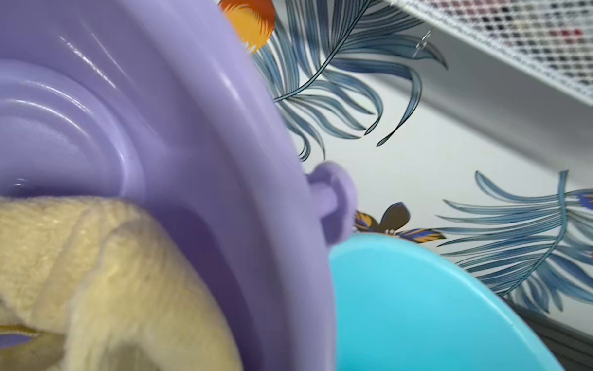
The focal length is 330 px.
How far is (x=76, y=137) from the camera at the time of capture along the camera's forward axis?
96 millimetres

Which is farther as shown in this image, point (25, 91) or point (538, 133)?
point (538, 133)

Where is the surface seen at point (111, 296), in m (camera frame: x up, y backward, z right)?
(-0.021, -0.058, -0.037)

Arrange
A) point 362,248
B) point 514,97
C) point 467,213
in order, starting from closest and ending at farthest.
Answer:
point 362,248
point 514,97
point 467,213

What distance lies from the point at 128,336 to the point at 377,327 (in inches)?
10.64

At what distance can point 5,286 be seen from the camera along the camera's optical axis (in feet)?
0.224

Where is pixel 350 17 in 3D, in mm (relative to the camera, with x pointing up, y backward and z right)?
(166, -375, 51)

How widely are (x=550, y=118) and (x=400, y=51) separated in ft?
0.531

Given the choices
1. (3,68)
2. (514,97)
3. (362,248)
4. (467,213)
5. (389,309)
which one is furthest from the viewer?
(467,213)

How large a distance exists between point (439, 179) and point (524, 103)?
0.112 m

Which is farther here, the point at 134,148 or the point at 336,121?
the point at 336,121

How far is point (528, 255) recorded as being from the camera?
0.509m

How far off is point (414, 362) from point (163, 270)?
0.964 feet

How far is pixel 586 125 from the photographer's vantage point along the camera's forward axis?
15.85 inches

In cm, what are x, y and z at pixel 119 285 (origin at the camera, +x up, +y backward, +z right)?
(-1.9, -5.9, -3.6)

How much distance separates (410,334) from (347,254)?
111mm

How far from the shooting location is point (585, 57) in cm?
26.2

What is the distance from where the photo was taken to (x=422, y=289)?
0.285 m

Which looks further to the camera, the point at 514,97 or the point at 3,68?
the point at 514,97

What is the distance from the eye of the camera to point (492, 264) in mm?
532

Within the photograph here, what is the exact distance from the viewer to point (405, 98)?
418mm

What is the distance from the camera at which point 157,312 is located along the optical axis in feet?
0.203
